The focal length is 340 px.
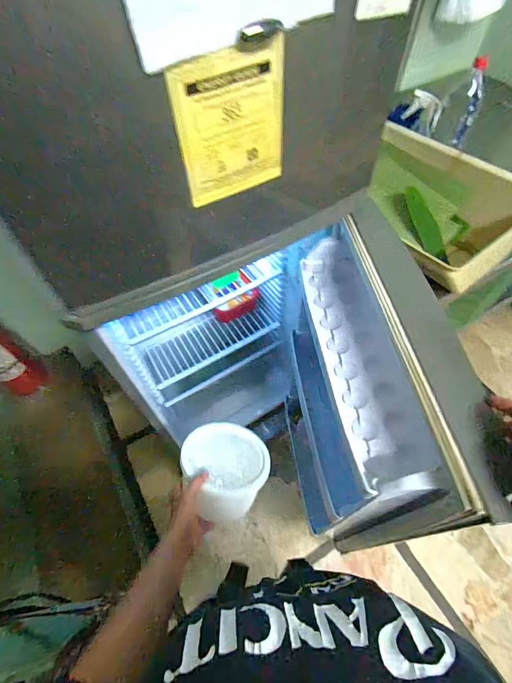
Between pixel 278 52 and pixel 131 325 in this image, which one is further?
pixel 131 325

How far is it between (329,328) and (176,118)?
0.403m

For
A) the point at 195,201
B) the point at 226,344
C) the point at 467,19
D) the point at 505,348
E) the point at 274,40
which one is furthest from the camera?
the point at 505,348

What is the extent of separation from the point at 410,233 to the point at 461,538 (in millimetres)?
1036

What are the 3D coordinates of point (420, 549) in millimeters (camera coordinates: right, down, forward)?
(593, 750, 1242)

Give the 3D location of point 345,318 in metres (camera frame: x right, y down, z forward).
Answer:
(0.163, -0.042, 0.623)

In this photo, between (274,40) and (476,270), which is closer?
(274,40)

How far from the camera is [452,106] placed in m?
0.928

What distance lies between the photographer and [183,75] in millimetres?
302

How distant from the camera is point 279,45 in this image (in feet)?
1.071

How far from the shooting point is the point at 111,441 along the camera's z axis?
0.652 metres

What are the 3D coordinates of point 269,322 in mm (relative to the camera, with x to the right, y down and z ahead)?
(43, -64, 1131)

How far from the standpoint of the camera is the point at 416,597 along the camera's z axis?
108.4 cm

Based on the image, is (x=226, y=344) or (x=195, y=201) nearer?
(x=195, y=201)

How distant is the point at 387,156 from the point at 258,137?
32.26 inches

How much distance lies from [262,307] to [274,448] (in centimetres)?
54.9

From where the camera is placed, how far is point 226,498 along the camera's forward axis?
0.614m

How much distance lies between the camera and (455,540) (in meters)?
1.187

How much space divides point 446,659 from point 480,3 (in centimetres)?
183.1

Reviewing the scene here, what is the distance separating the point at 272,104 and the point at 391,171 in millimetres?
814

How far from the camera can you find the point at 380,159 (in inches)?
41.04

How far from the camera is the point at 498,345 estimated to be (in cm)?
156.0

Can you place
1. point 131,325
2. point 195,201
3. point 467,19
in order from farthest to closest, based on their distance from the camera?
point 467,19, point 131,325, point 195,201
